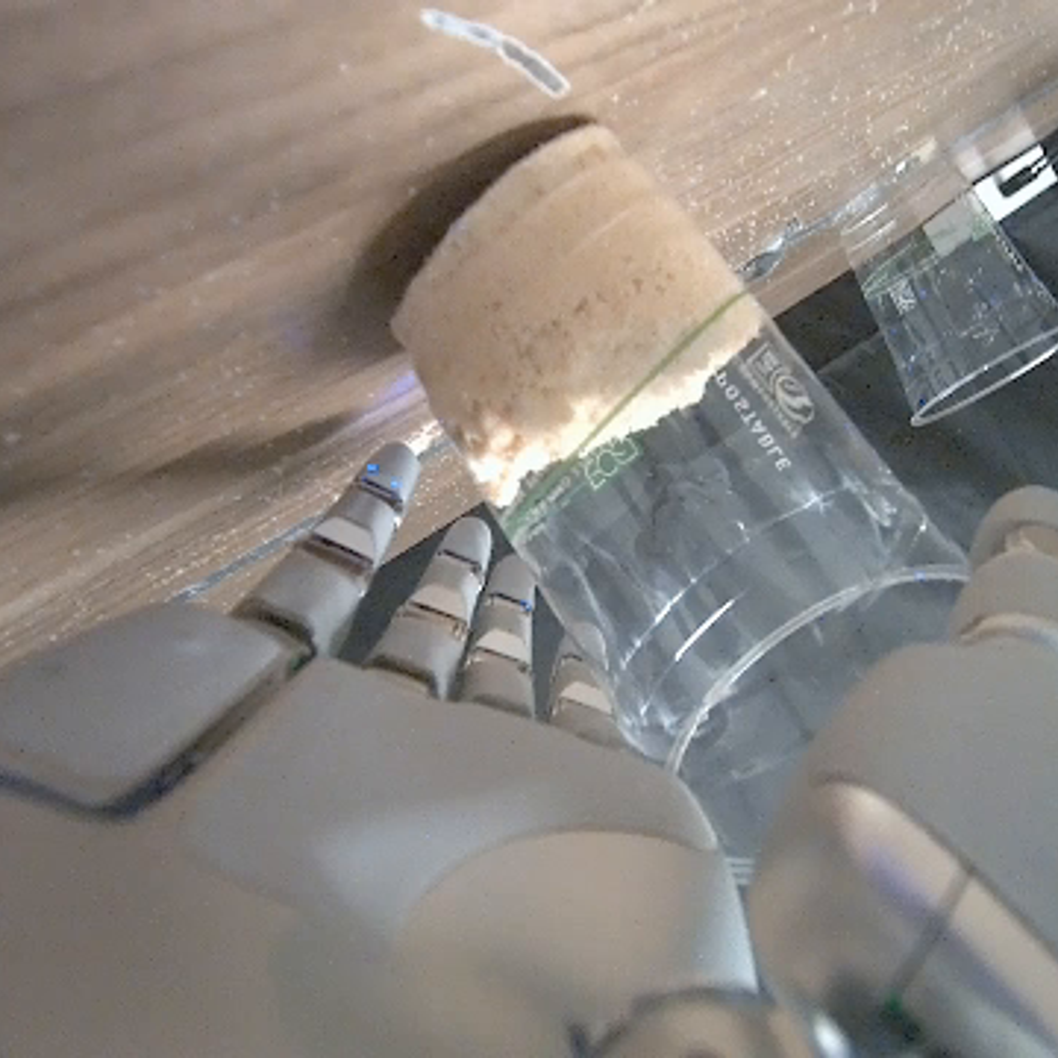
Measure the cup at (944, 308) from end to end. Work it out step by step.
Physical size ≈ 12.8 cm
Edges: (868, 214), (1005, 383)
Size in the image = √((1005 - 868)² + (383 - 214)²) = 218 px
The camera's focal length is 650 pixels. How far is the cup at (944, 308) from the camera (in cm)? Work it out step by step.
Depth = focal length · physical size / size in the image = 650 · 12.8 / 218 = 38.2 cm
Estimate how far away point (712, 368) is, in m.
0.106
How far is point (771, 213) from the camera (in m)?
0.287
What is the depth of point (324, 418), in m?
0.179
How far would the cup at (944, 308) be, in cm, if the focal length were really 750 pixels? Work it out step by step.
Depth = focal length · physical size / size in the image = 750 · 12.8 / 218 = 44.0 cm
